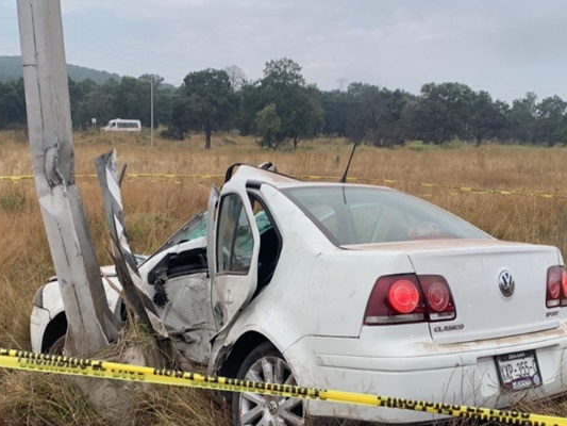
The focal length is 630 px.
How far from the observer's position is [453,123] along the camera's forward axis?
198 ft

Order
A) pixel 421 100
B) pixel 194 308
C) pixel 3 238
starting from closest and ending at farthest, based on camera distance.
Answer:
pixel 194 308 → pixel 3 238 → pixel 421 100

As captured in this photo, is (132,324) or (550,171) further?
(550,171)

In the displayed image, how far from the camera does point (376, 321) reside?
8.72 ft

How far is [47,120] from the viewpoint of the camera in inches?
157

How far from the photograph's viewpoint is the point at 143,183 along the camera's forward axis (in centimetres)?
1185

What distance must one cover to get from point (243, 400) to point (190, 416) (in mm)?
452

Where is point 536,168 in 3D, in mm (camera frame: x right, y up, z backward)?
(8528, 1488, -21254)

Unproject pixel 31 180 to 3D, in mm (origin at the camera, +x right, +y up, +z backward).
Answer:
(-5025, 647, -12705)

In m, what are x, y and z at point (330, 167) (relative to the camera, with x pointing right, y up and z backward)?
(1.30, 1.25, -17.53)

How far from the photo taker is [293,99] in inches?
1747

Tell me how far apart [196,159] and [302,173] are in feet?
21.8

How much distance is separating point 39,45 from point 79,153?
21533 mm

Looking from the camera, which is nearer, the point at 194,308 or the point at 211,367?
the point at 211,367

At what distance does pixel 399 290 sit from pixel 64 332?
9.11ft

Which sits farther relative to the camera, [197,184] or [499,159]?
[499,159]

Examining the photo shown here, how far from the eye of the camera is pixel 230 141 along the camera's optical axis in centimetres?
4843

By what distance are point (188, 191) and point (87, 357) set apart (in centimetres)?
727

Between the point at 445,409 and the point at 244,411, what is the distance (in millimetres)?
1038

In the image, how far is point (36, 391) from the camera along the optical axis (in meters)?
3.74

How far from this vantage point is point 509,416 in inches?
98.5

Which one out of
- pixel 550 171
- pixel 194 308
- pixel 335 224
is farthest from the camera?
pixel 550 171

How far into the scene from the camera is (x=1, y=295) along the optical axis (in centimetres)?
577
